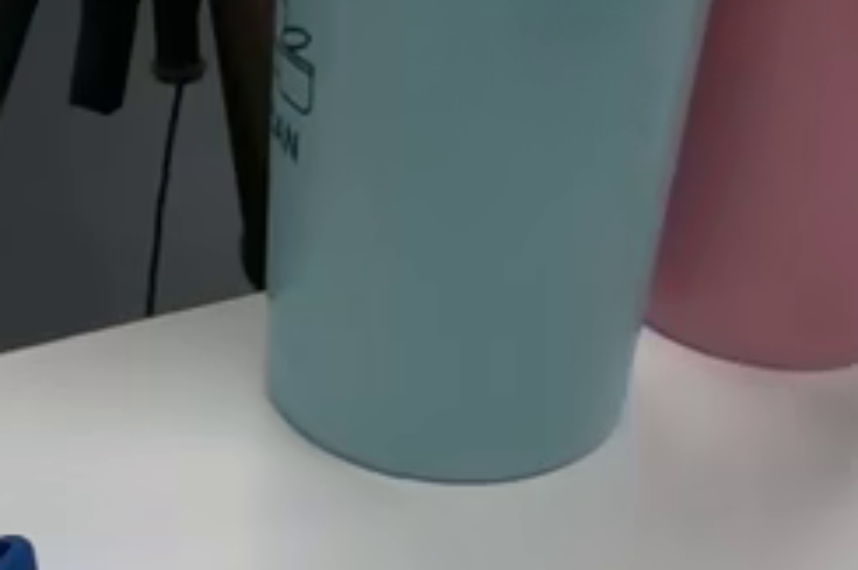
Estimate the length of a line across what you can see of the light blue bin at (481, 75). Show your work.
True size ≈ 13.1 cm
Edges: (276, 135), (679, 142)
Apparent size = √((679 − 276)² + (142 − 135)²) = 403 px
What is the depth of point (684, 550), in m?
0.459
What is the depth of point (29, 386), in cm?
48.4
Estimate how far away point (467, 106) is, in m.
0.403
